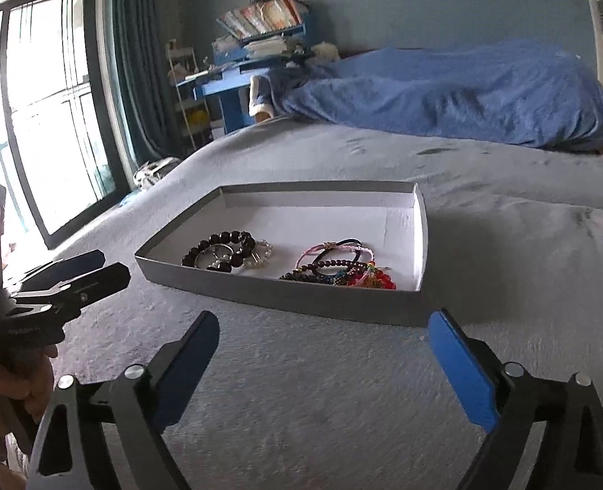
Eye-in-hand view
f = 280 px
Prompt: Give an estimate of the distance between the point at (143,278) and the point at (205,54). I need it in cm. Just the number.
Response: 226.7

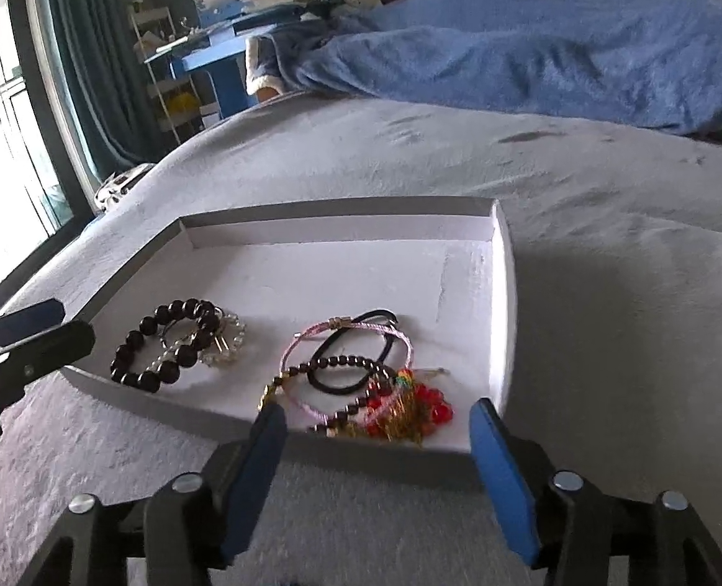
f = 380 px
Prompt: Give an estimate of the distance between the point at (403,532) and the point at (660,366). I need it in cm. Just the number.
Response: 16.1

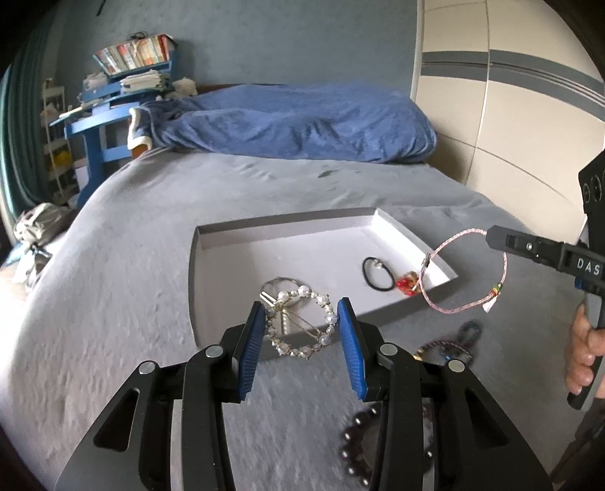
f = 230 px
Prompt: Give an estimate of the distance between the point at (127,364) and the point at (476,293). I need it in cm. Just the number.
Response: 43.5

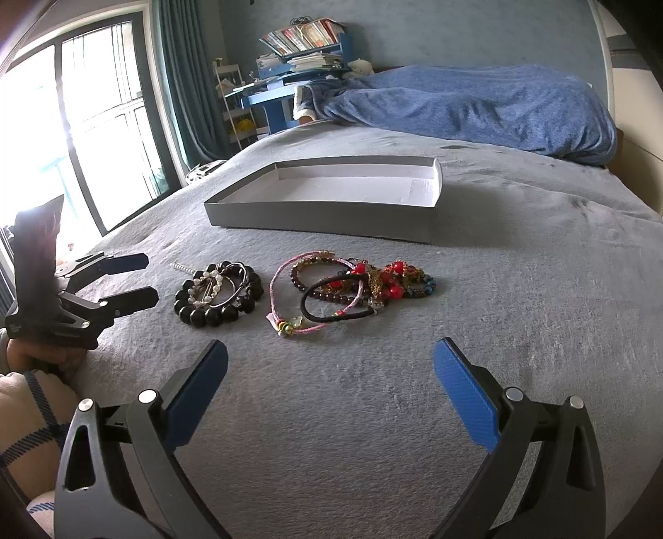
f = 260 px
Prompt: Give an estimate of the distance between the point at (200,270) and the point at (272,413). I need it in cm. Just the number.
Response: 16.5

